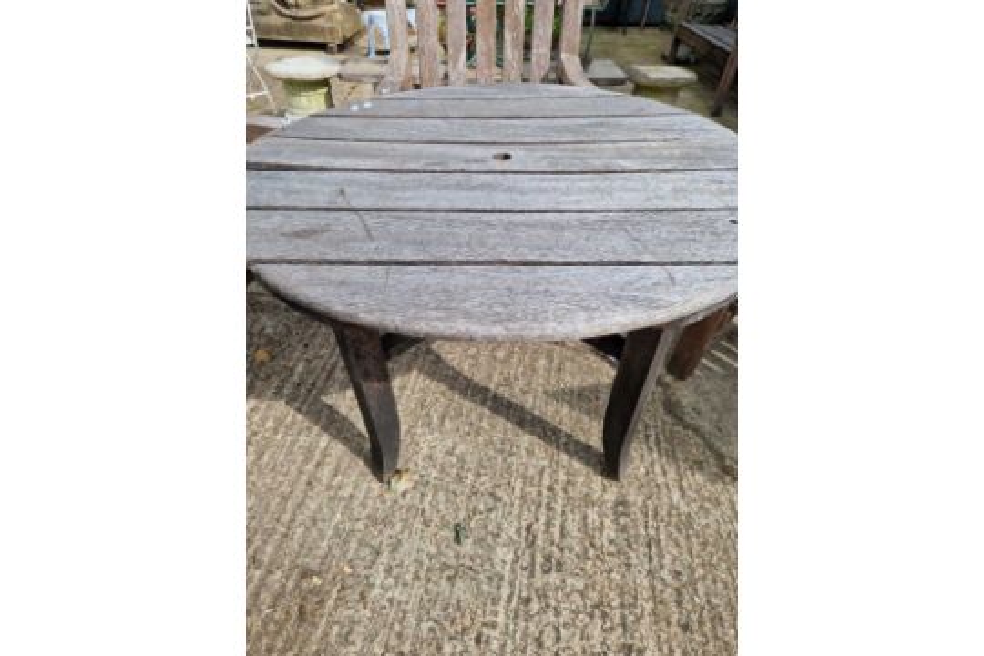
Q: What's nearer the camera in this picture, the teak garden table or the tapered wooden leg at column 372, row 392?
A: teak garden table
Q: Give me the depth of point column 656, row 223. I need it in metres. Digits only.
A: 1.43
Q: how far away is point column 578, row 436 from the camera in this shot
I need it in metres. Digits only.
A: 2.14
Q: Of point column 465, row 383 and the table leg at column 633, row 390, which lies nearer to the camera?
A: table leg at column 633, row 390
Q: Does point column 534, row 554 lie beyond 5 m of the camera? Write 1 for yes and 0 for no.
A: 0
